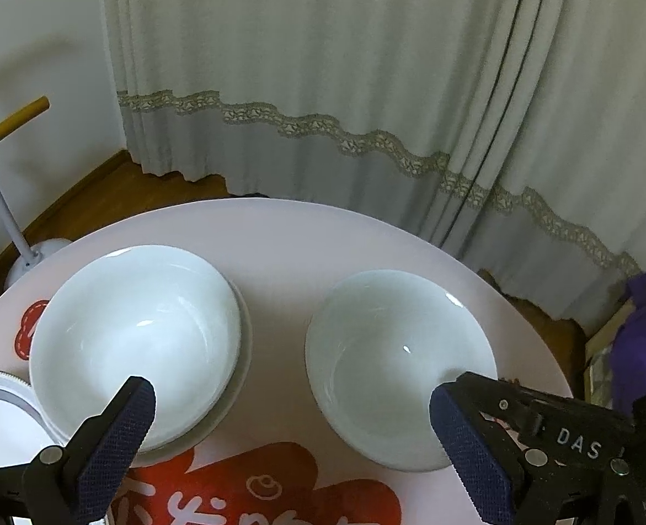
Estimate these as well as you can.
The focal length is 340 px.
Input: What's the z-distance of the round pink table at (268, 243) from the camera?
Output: 33.6 centimeters or so.
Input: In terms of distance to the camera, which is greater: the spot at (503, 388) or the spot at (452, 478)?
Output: Farther: the spot at (452, 478)
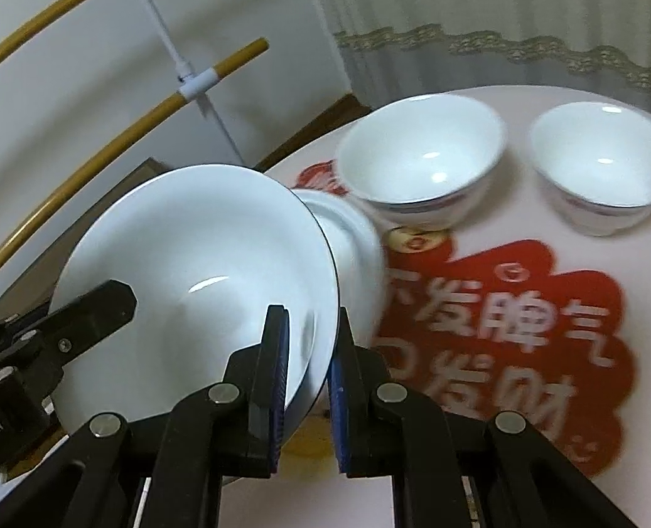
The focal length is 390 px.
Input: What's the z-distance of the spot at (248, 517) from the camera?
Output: 20.3 centimeters or so.
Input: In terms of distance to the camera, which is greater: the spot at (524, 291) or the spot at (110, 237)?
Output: Farther: the spot at (524, 291)
